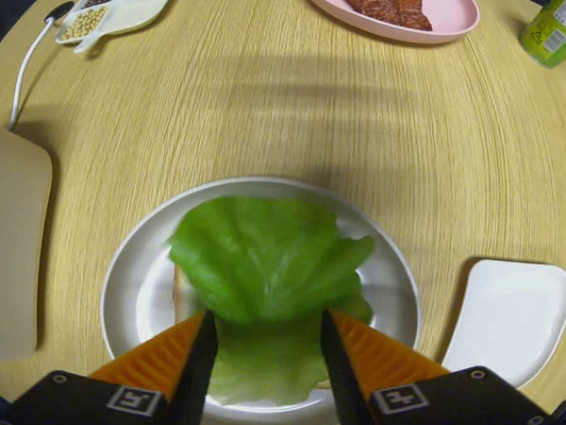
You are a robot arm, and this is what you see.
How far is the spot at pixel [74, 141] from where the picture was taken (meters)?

0.232 m, roughly.

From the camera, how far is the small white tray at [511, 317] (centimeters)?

It's 18.6 cm away.

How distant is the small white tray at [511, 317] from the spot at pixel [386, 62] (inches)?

Just about 10.8 in.

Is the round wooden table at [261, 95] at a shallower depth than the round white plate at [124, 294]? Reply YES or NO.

NO

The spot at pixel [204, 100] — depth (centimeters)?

The spot at pixel [204, 100] sits about 23.4 cm away.

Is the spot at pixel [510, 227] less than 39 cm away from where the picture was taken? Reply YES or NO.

YES

